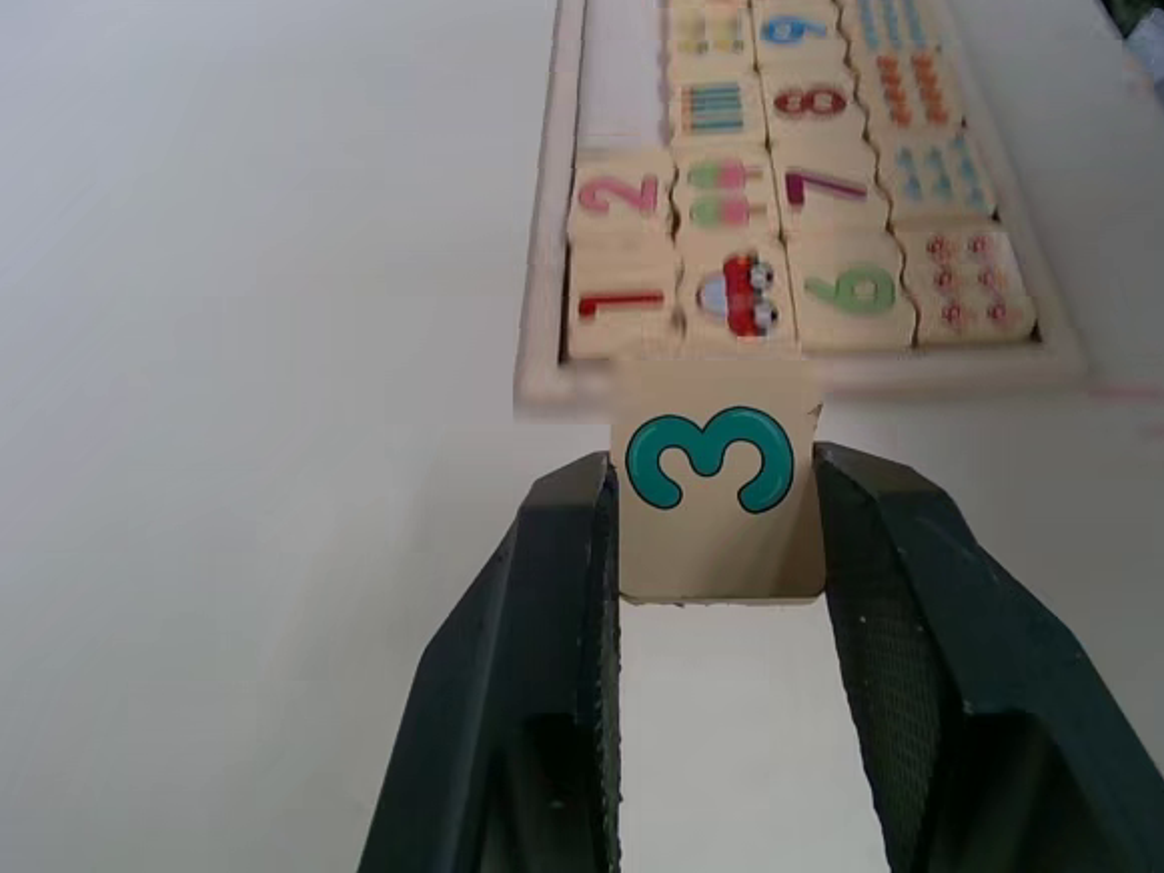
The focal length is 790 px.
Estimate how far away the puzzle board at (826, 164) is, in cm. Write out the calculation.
True span ≈ 13.0 cm
Opposite edges: (540, 174), (1006, 158)
Span in pixels = √((1006 − 540)² + (174 − 158)²) = 466 px
Distance from the camera = focal length × true span / span in pixels = 790 × 13.0 / 466 = 22.0 cm
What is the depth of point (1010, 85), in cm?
23.6
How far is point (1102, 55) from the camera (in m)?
0.241
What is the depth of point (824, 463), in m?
0.095
